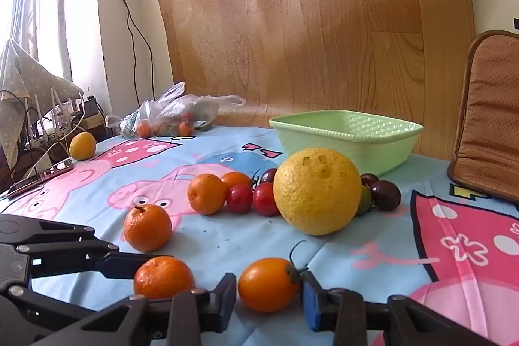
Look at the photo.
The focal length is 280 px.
> Would you be wrong to say the brown cushion at pixel 502,152 is in neither the centre nor the right of the picture?
yes
> If the column index for the small orange fruit at pixel 163,276 were accidentally copied from the yellow fruit at pixel 317,188, would it be too large or too small, with columns numbered left to right?
too large
> Would a robot that believes the small orange fruit at pixel 163,276 is further right than the yellow fruit at pixel 317,188 in this view be mistaken?
yes
